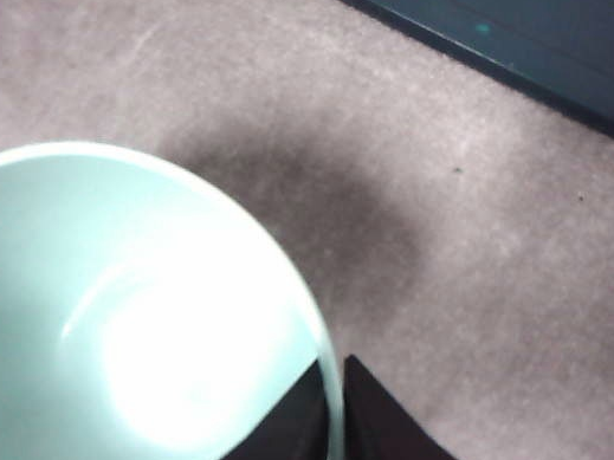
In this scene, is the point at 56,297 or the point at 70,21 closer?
the point at 56,297

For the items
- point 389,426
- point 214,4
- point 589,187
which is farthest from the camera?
point 214,4

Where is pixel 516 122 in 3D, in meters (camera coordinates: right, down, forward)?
(0.060, -0.031, 0.151)

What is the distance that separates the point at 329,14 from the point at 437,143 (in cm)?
5.2

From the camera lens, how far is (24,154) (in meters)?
0.119

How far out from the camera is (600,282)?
0.142m

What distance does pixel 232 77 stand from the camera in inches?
6.72

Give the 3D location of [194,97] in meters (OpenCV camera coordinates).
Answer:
(-0.035, -0.042, 0.173)

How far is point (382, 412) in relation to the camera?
9.2 cm

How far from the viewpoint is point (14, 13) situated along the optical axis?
0.190 meters

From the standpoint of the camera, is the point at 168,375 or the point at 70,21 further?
the point at 70,21

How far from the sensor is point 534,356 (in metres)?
0.143

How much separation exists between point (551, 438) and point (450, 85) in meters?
0.103

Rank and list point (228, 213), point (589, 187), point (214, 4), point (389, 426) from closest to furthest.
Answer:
1. point (389, 426)
2. point (228, 213)
3. point (589, 187)
4. point (214, 4)

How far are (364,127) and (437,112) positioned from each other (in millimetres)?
21

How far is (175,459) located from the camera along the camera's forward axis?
0.159 meters

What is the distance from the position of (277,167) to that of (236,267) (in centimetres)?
3.4

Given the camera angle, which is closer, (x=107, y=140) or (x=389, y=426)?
(x=389, y=426)

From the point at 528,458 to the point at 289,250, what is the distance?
0.290 ft

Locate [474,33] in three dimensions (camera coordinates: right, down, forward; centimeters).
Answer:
(4.7, -5.5, 14.9)

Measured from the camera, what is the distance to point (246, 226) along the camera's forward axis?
0.109 m

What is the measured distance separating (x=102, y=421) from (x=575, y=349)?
0.139 meters

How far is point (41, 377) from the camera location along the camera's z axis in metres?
0.162
